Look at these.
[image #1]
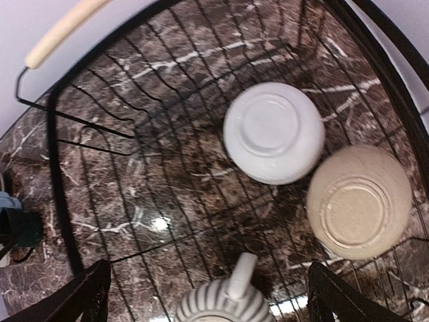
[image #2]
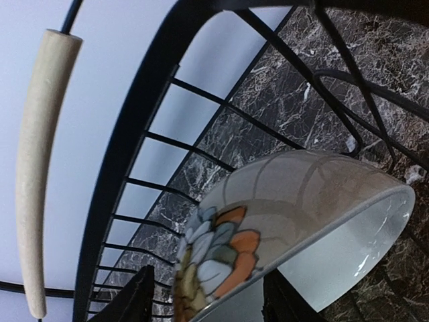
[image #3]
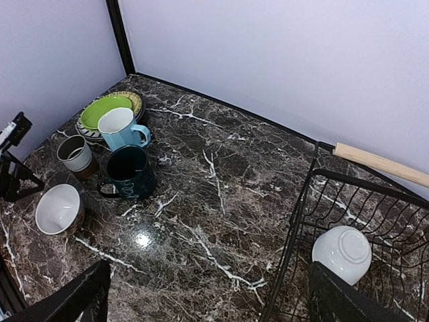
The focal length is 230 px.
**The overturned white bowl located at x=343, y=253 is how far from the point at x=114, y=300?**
~38.9cm

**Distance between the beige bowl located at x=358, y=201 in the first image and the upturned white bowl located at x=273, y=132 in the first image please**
~9.5cm

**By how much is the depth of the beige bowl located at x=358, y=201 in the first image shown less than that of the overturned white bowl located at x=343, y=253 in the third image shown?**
13.8cm

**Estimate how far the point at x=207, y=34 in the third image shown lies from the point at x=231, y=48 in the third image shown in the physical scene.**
~7.5cm

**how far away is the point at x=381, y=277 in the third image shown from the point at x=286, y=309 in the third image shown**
~20.8cm

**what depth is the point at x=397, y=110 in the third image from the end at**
~22.5cm

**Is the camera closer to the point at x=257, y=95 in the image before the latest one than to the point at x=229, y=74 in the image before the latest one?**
yes

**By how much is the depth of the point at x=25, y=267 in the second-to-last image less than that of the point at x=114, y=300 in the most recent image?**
21.7cm

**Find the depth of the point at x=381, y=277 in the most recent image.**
~32.0cm

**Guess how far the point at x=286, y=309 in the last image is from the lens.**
~31.6cm

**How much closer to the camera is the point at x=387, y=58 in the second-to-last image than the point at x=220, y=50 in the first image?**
18.9cm

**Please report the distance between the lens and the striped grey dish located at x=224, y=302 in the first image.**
~17.5cm

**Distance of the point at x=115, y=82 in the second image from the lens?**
~26.6cm

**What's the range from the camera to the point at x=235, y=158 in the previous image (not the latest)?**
~26.3cm

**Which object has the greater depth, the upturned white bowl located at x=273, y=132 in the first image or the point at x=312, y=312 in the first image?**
the upturned white bowl located at x=273, y=132 in the first image

